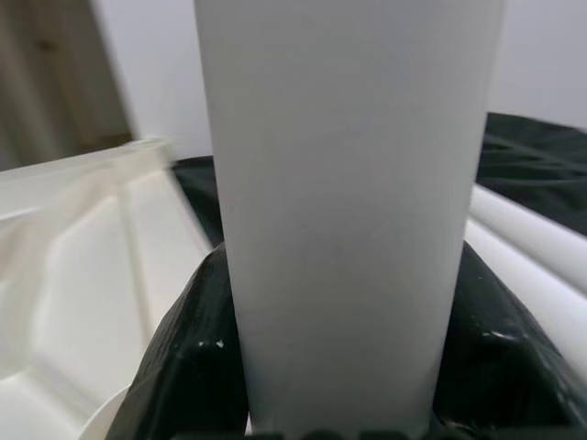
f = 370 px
Q: At what distance from the camera does the spot at 208,295 appear?
(a) 3.8 cm (b) 6.3 cm
A: b
Q: Which is farther out, the spot at 368,403 or the spot at 132,287?
(a) the spot at 368,403 (b) the spot at 132,287
A: b
Q: Is it the spot at 72,400 or the spot at 256,405 that's farther from the camera?
(a) the spot at 72,400 (b) the spot at 256,405
A: a
Q: Does the gap between the lens and the spot at 253,389 exceed 15 cm?
(a) No (b) Yes
A: a
Q: depth from camera for the spot at 81,367
(a) 32.0 cm (b) 20.6 cm
A: b
Q: For the log: distance between the spot at 208,295 and the spot at 253,389?
A: 1.8 cm
Q: Tell me the distance between the spot at 132,287 and the spot at 81,367.
(a) 7.8 cm (b) 11.9 cm
A: a
